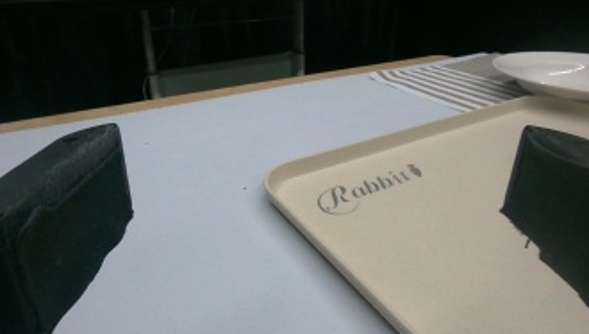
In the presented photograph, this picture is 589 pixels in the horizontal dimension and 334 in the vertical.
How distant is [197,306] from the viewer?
0.202 meters

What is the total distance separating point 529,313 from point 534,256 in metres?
0.049

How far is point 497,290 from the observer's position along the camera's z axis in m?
0.207

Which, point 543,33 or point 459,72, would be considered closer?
point 459,72

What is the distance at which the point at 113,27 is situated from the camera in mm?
1639

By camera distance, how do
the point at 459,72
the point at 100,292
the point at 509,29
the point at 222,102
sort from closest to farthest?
the point at 100,292 → the point at 222,102 → the point at 459,72 → the point at 509,29

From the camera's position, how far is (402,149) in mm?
358

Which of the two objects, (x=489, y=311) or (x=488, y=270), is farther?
(x=488, y=270)

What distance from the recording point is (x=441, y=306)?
0.199m

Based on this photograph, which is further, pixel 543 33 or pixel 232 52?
pixel 232 52

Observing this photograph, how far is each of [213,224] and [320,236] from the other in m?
0.078

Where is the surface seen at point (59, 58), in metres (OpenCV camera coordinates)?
(-0.992, -0.460, 1.598)

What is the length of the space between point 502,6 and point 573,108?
67.5 cm

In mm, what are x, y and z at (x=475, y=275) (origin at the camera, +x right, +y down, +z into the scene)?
(100, 60, 217)

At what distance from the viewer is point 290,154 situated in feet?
1.172

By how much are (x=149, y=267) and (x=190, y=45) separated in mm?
1808

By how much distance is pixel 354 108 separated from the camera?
18.44 inches

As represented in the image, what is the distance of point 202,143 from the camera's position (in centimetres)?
38.0

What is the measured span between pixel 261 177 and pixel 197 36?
1726mm

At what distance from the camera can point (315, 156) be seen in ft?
1.059

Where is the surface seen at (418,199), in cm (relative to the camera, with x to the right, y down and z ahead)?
(9.0, 2.3, 28.5)

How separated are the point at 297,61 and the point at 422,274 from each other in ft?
5.569

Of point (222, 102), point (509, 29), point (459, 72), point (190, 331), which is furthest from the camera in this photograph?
point (509, 29)
